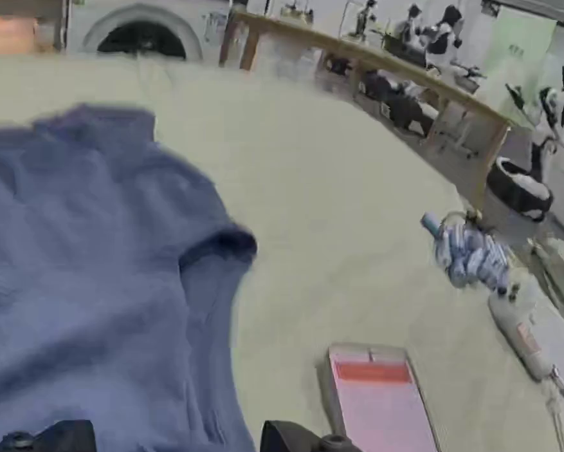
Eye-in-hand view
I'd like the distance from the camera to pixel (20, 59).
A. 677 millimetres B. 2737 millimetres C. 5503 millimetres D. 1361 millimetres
A.
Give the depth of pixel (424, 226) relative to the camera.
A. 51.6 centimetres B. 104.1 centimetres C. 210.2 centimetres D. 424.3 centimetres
A.
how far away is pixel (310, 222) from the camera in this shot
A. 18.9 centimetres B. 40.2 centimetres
B.
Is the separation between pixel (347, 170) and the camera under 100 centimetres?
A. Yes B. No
A.
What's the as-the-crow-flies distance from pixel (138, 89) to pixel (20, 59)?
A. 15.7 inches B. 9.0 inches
A.
